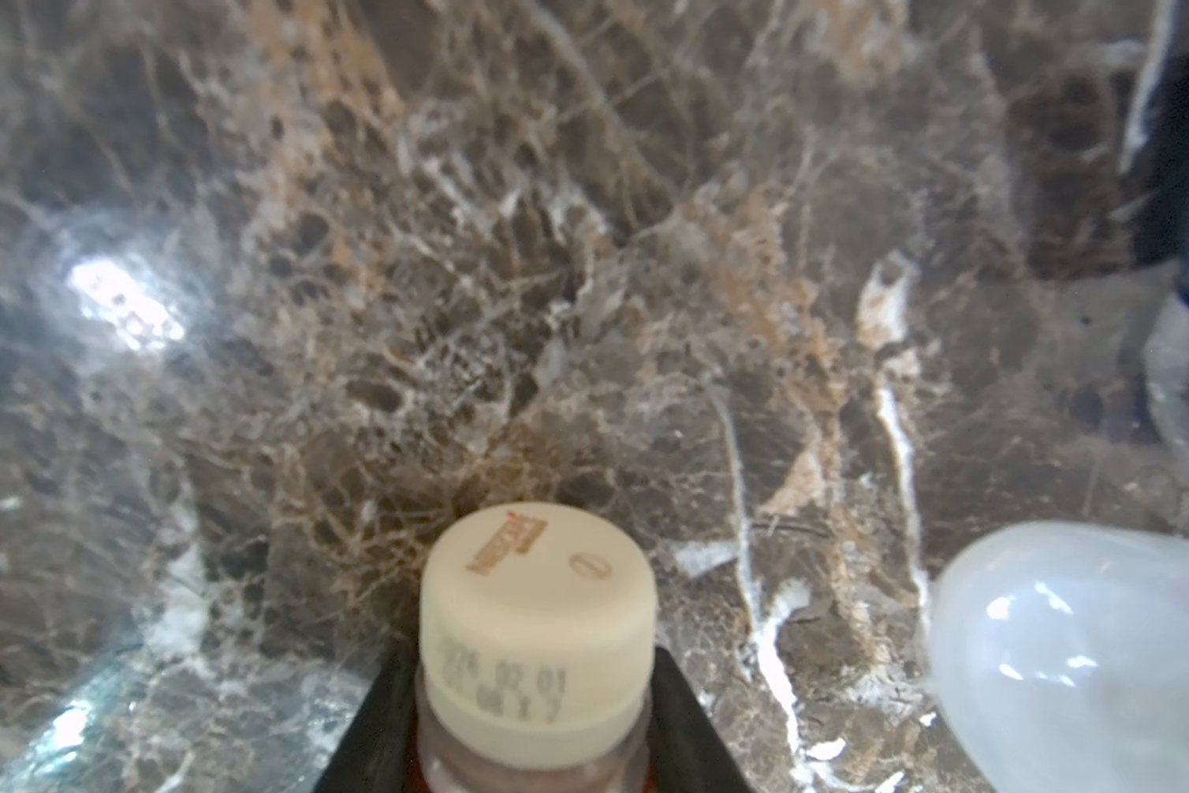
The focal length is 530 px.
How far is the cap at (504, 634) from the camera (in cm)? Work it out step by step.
True span ~ 3.1 cm
Edge pixels: (420, 630), (654, 642)
Span in the image = sqrt((654 - 420)**2 + (642 - 630)**2) = 234 px
Depth = focal length * true span / span in the image = 530 * 3.1 / 234 = 7.0 cm
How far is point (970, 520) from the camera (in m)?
0.127
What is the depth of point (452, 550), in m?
0.077
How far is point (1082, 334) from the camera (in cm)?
11.5
